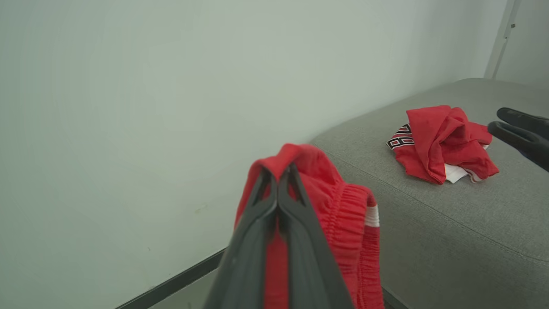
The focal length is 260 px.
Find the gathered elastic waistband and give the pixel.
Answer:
[354,204]

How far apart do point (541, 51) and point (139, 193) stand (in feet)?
4.955

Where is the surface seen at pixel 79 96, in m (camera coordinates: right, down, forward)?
(-0.291, -0.087, 0.373)

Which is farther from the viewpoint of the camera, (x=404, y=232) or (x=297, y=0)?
(x=297, y=0)

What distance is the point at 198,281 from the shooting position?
646 millimetres

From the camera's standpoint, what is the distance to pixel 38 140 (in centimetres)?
36.2

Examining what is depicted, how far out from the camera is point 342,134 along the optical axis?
24.47 inches

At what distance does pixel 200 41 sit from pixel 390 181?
43.1 centimetres

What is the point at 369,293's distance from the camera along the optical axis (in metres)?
0.162

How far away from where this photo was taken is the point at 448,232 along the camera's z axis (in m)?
0.392

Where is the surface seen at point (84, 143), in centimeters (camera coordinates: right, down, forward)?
(-30.3, -1.8, 40.0)

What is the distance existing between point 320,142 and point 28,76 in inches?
20.95

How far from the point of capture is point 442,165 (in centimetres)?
43.9

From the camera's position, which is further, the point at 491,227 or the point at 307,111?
the point at 307,111

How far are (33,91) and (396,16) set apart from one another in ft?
2.776

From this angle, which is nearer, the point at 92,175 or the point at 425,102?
the point at 92,175

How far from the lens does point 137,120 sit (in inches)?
17.13

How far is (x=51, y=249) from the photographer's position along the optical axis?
42.5 cm
